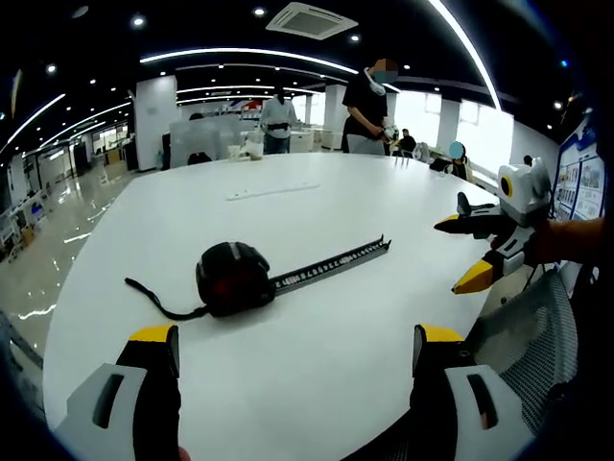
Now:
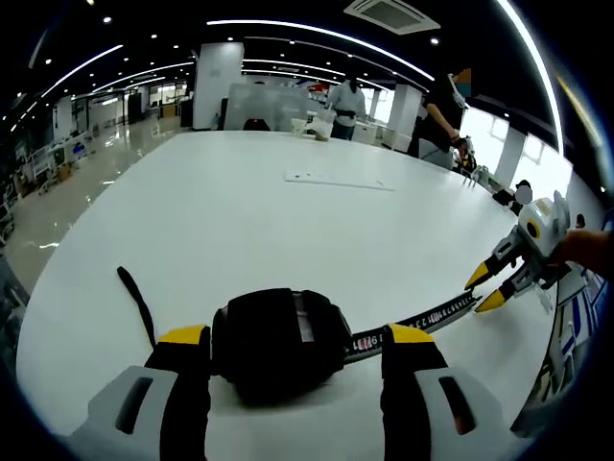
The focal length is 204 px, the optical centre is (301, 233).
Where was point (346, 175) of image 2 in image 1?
[276, 184]
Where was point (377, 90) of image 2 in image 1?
[309, 96]
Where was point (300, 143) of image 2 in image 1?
[237, 166]
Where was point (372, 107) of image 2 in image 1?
[306, 112]
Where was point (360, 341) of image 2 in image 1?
[287, 279]
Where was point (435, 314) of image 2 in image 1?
[345, 257]
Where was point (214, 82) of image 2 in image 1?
[152, 119]
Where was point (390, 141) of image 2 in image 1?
[329, 142]
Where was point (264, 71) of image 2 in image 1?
[198, 99]
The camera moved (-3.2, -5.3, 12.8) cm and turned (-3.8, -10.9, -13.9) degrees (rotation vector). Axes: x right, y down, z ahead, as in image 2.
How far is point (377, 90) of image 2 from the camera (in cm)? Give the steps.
Match in image 1: (309, 96)
Lens distortion: too large to triangulate
Depth: about 503.7 cm
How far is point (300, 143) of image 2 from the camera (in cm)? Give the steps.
Match in image 1: (237, 166)
Lens distortion: too large to triangulate
Depth: about 75.3 cm
